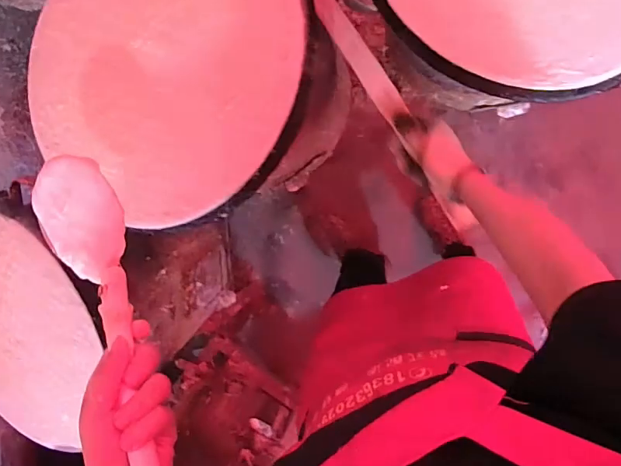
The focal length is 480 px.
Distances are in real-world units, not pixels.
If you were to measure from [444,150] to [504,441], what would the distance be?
0.401 metres

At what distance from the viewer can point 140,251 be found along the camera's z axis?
0.727m

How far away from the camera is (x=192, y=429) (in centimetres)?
92.9

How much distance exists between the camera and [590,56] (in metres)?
0.414

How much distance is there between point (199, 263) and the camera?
90.5 cm

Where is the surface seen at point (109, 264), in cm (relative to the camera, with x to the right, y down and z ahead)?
(-16.3, 3.0, 36.0)

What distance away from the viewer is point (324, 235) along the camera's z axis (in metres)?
1.307

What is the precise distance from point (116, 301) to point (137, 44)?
292 millimetres

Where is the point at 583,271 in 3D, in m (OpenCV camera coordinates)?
(0.216, 0.037, 0.340)

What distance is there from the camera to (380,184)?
129.1 centimetres

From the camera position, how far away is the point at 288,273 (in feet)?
4.465

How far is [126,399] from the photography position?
0.940 feet

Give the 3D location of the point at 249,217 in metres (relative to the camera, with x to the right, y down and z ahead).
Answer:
(-0.176, -0.042, 1.359)

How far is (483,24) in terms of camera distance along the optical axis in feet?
1.408
